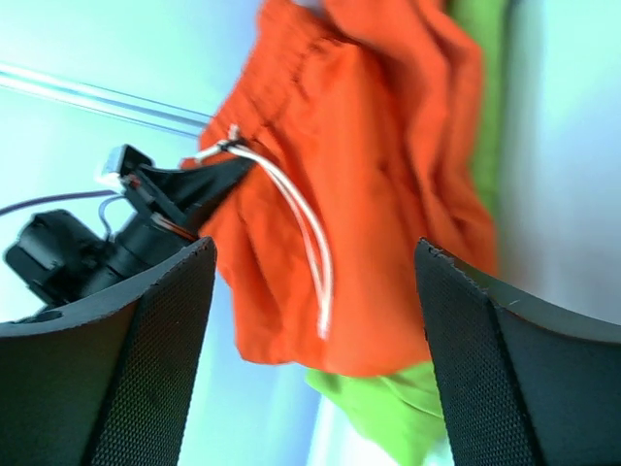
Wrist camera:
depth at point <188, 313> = 0.109 meters.
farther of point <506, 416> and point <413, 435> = Point <413, 435>.
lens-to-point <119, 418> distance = 0.076 meters.
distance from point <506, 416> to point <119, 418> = 0.086 meters.
